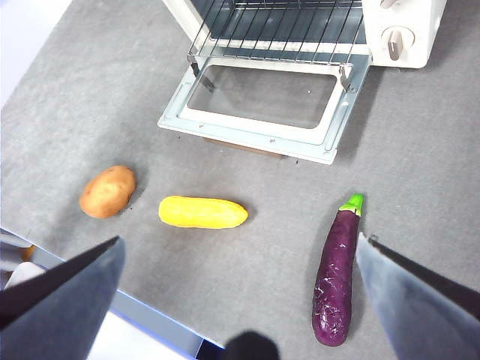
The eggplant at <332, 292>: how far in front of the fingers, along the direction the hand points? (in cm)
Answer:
18.0 centimeters ahead.
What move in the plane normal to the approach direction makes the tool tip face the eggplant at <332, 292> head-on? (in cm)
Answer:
It needs 8.9 centimeters to the right and 16.4 centimeters down.
